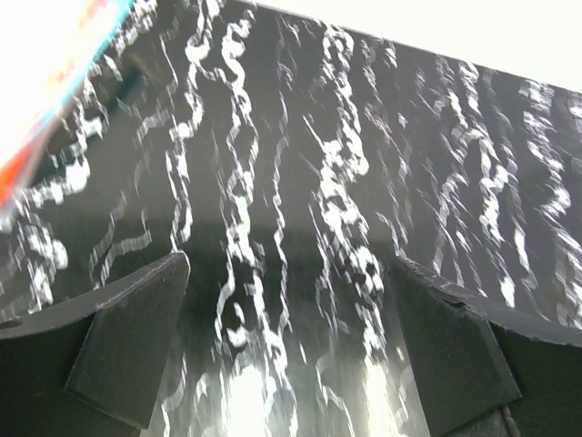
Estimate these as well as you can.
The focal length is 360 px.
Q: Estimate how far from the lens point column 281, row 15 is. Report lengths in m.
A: Depth: 0.449 meters.
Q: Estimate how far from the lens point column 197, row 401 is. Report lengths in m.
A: Depth: 0.286 meters.
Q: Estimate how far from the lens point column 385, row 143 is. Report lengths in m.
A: Depth: 0.433 meters.
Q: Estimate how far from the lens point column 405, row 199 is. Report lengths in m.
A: Depth: 0.414 meters.
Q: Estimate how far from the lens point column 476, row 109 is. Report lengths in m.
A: Depth: 0.505 meters.
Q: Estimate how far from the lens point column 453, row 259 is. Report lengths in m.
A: Depth: 0.408 meters.
